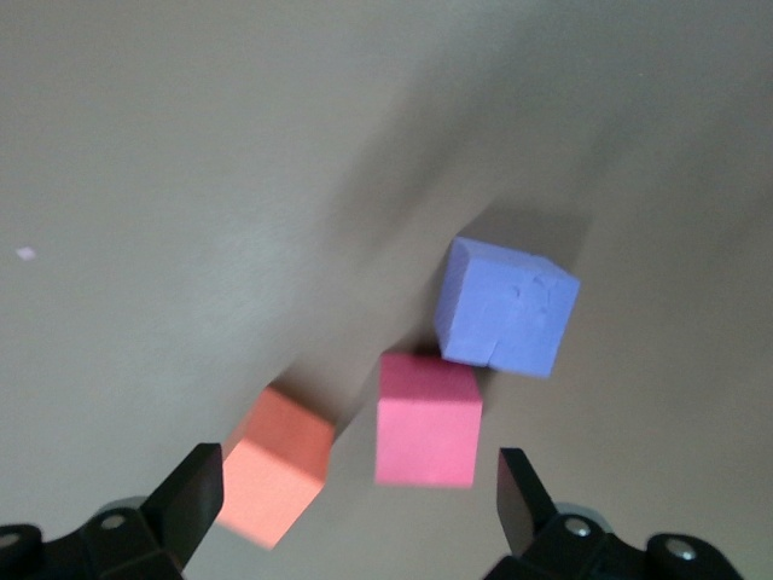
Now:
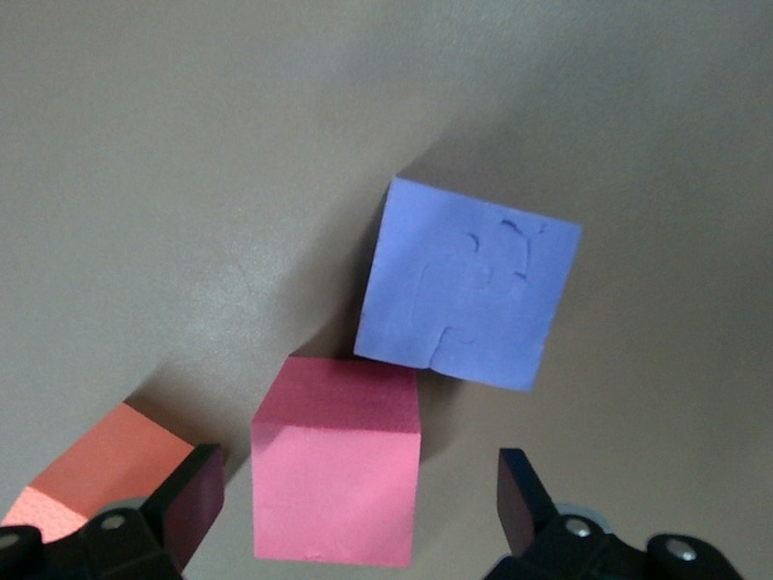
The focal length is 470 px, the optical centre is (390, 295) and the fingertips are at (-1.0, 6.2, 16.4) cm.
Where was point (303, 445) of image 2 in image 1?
[407, 412]
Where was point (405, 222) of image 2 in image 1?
[476, 280]
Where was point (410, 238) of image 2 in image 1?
[479, 289]
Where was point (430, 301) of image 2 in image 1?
[490, 326]
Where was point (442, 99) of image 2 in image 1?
[488, 185]
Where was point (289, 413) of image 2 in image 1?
[397, 392]
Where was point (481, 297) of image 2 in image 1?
[519, 323]
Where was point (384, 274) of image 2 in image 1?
[463, 310]
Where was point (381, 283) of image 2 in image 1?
[461, 315]
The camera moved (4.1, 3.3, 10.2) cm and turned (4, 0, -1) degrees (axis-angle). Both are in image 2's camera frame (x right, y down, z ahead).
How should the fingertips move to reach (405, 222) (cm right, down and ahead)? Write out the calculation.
In image 1: (476, 280)
Lens distortion: small
With the camera's turn undone = (476, 280) rotated by (-4, 0, 1) degrees = (476, 314)
Parallax in y = 314 - 222 = 92 px
Pixels from centre = 314 - 295 = 19 px
Depth = (focal length * move down - pixels from centre * move ahead) / parallax = (470 * 3.3 - 19 * 10.2) / 92 = (1551 - 193.8) / 92 = 1357.2 / 92 = 14.8 cm
Right of the camera = (x - centre x) * depth / focal length = (405 - 390) * 14.8 / 470 = 0.5 cm
Down from the camera = (y - centre y) * depth / focal length = (222 - 295) * 14.8 / 470 = -2.3 cm
From the fingertips = (right, down, depth) - fingertips = (0.5, -2.3, 14.8) - (-1.0, 6.2, 16.4) = (1.5, -8.5, -1.6) cm
Between the fingers? no
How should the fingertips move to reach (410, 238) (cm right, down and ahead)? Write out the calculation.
In image 1: (479, 289)
Lens distortion: small
With the camera's turn undone = (479, 289) rotated by (-4, 0, 1) degrees = (479, 323)
Parallax in y = 323 - 238 = 85 px
Pixels from centre = 323 - 295 = 28 px
Depth = (focal length * move down - pixels from centre * move ahead) / parallax = (470 * 3.3 - 28 * 10.2) / 85 = (1551 - 285.6) / 85 = 1265.4 / 85 = 14.9 cm
Right of the camera = (x - centre x) * depth / focal length = (410 - 390) * 14.9 / 470 = 0.6 cm
Down from the camera = (y - centre y) * depth / focal length = (238 - 295) * 14.9 / 470 = -1.8 cm
From the fingertips = (right, down, depth) - fingertips = (0.6, -1.8, 14.9) - (-1.0, 6.2, 16.4) = (1.6, -8.0, -1.5) cm
Between the fingers? no
